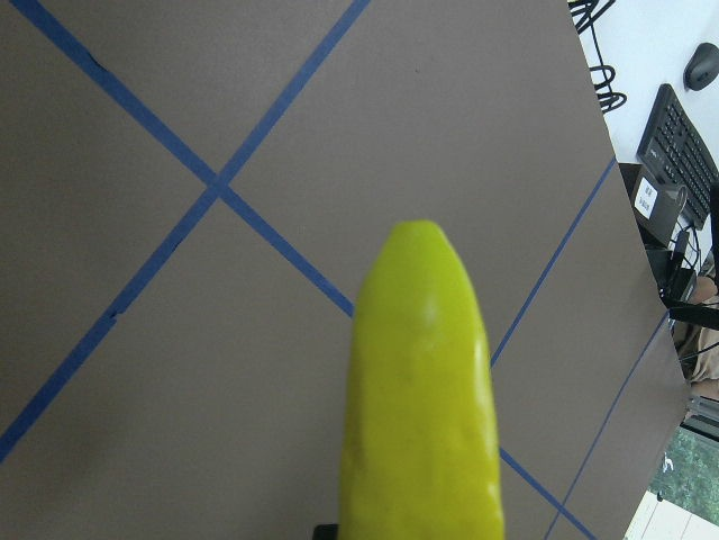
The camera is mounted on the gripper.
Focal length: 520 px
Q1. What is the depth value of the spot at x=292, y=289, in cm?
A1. ~40 centimeters

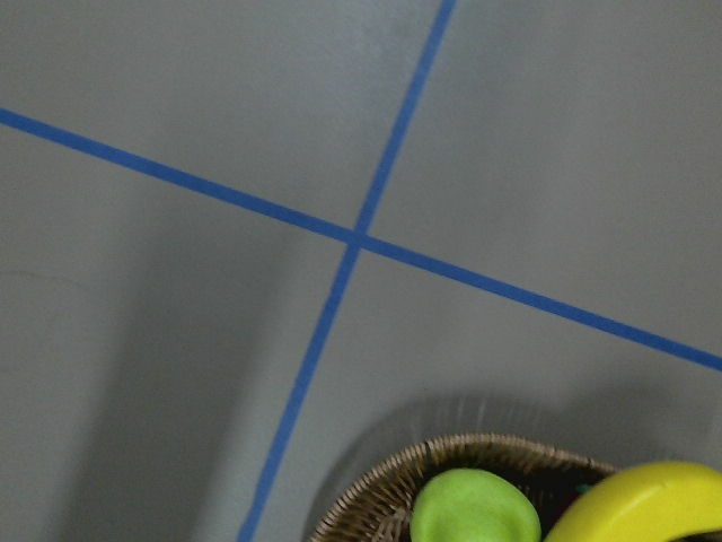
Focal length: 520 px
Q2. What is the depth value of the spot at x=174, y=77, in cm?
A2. ~33 centimeters

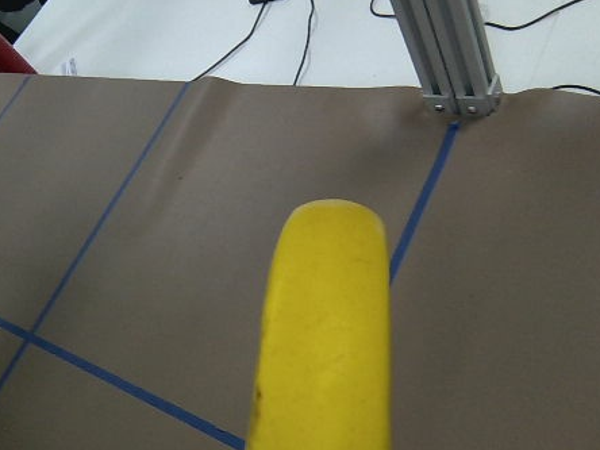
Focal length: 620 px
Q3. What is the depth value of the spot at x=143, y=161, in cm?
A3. ~82 centimeters

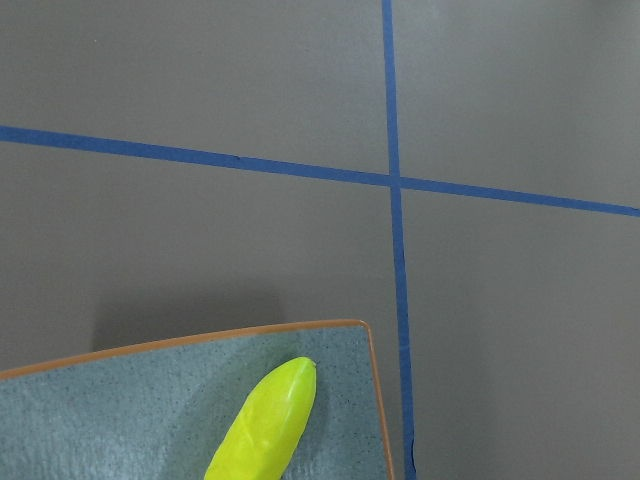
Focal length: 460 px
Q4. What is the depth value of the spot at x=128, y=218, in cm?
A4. ~31 centimeters

